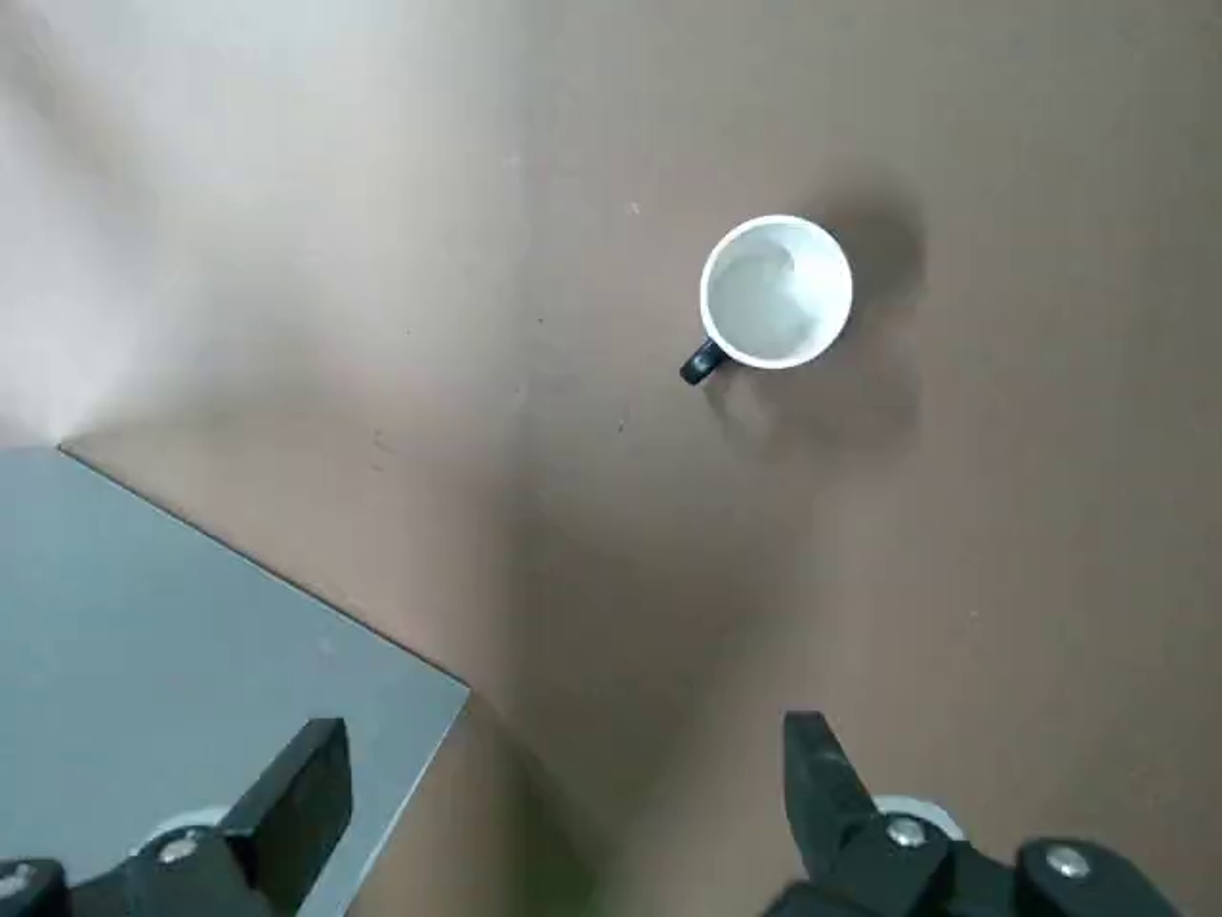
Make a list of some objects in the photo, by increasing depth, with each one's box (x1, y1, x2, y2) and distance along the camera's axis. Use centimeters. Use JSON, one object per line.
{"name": "gray flat panel", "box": [0, 451, 468, 915], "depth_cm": 42.6}
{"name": "white mug", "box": [680, 216, 853, 386], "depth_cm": 54.4}

